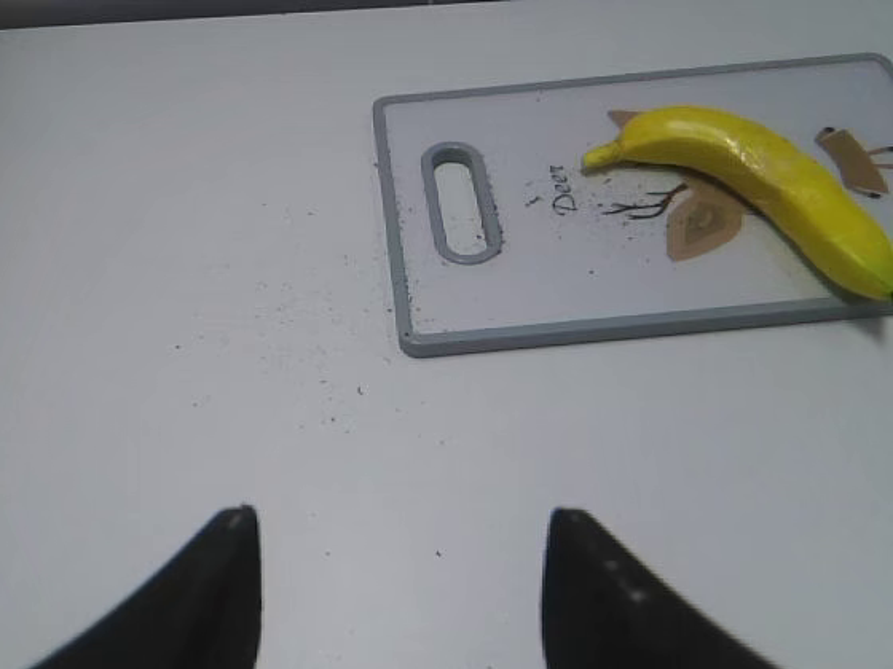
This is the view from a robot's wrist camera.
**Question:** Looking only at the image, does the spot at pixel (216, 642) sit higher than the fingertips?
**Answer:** No.

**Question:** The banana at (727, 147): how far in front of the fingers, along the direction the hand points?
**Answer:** Looks like 37.1 centimetres.

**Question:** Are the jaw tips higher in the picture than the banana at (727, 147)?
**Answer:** No.

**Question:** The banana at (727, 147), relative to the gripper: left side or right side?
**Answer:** For the banana at (727, 147), it's right.

